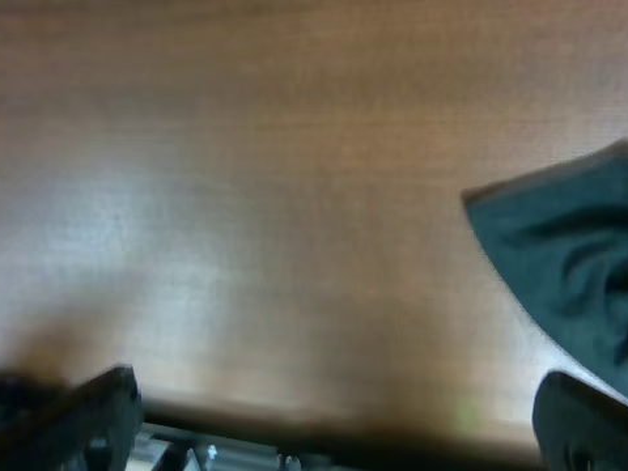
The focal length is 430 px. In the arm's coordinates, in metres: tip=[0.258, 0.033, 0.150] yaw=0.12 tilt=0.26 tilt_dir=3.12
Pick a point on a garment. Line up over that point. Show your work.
Garment: pixel (619, 240)
Going straight down, the gripper lands at: (410, 190)
Offset right in the image ≈ 0.102 m
Offset up in the image ≈ -0.012 m
Image right, in the arm's axes = (cos(yaw), sin(yaw)) = (cos(0.12), sin(0.12)) = (0.993, 0.120)
Image up, in the arm's axes = (-sin(yaw), cos(yaw)) = (-0.120, 0.993)
Move = offset right × image right + offset up × image up = 0.102 × (0.993, 0.120) + (-0.012) × (-0.120, 0.993) = (0.103, 0.000) m
New position = tip + move = (0.258, 0.033) + (0.103, 0.000) = (0.361, 0.033) m
Distance to move = √(0.103² + 0.000²) = 0.103 m
Lined up before moving (within 0.02 m)? 0.103 ≥ 0.02, so no
